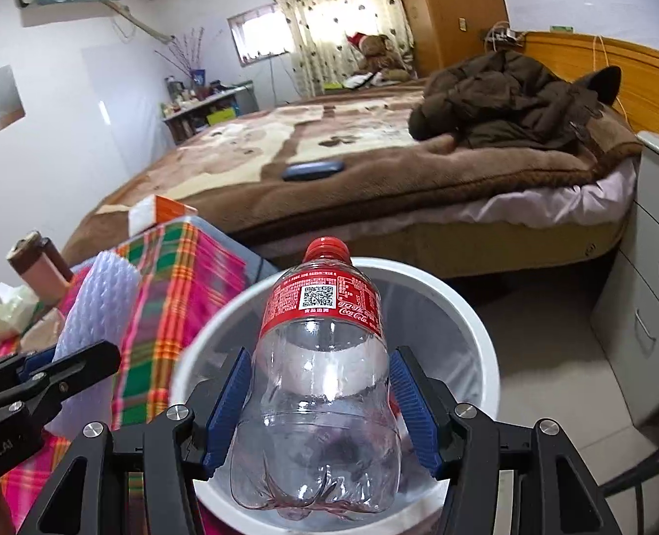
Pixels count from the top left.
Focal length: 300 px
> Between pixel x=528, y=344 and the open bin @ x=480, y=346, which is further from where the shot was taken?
pixel x=528, y=344
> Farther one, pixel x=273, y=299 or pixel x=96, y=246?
pixel x=96, y=246
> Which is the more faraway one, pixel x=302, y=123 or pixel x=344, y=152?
pixel x=302, y=123
